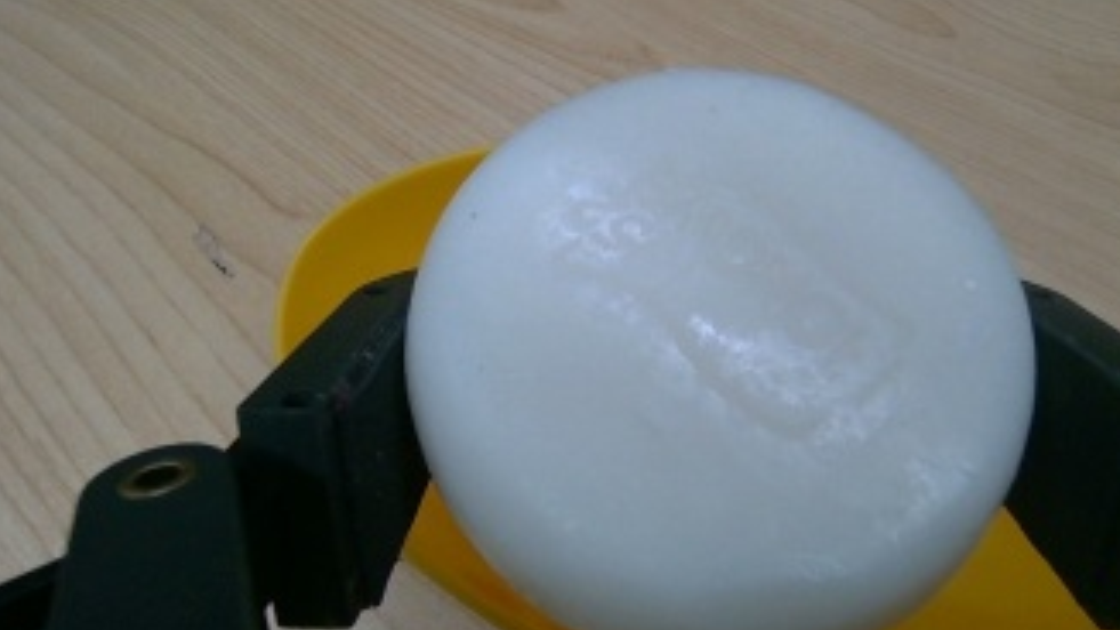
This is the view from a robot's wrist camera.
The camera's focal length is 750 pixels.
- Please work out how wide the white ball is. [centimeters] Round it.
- 6 centimeters
